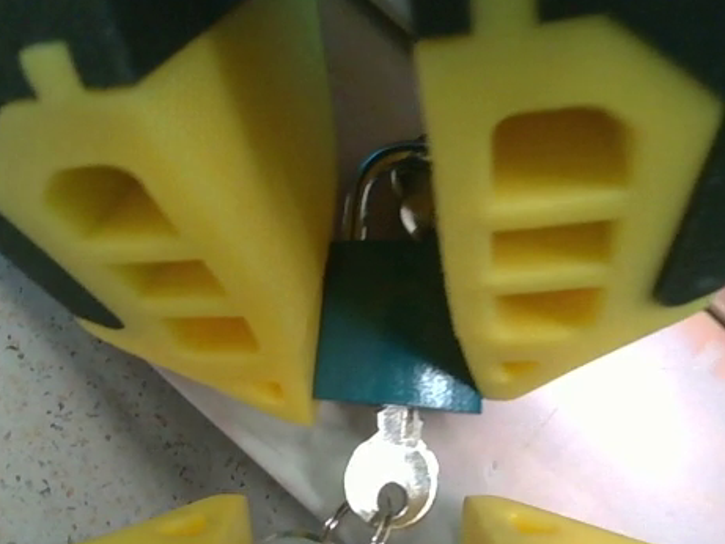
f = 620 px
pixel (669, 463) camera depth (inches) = 4
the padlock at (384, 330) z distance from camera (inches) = 3
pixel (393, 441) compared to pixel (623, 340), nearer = pixel (623, 340)
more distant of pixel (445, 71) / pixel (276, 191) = pixel (276, 191)
